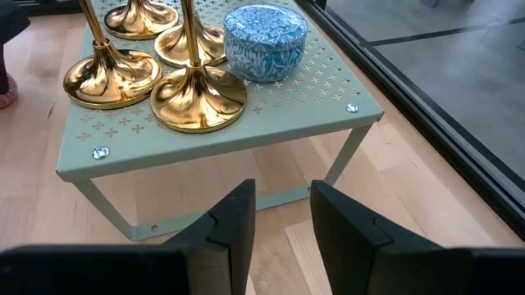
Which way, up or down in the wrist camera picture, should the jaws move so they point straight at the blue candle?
up
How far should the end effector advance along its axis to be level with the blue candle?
9.6 cm
